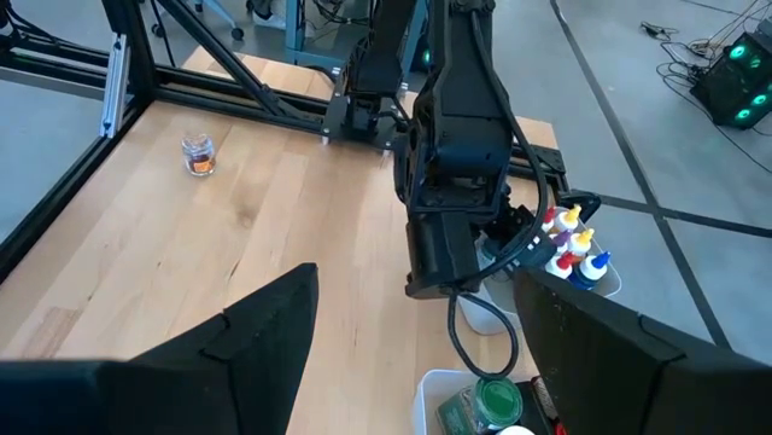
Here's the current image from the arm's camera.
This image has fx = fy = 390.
Operator: How long is the spice jar at pixel (197, 143) from one end to the other?
Options: 9 cm | 6 cm
Robot: 6 cm
Operator: How far from the spice jar at pixel (197, 143) is the green-lidded jar at pixel (484, 409)?
Options: 12 cm | 24 cm | 96 cm | 48 cm
Robot: 48 cm
Operator: Which sits in front relative to the camera, the green-lidded jar at pixel (484, 409) or the spice jar at pixel (197, 143)?
Options: the green-lidded jar | the spice jar
Robot: the green-lidded jar
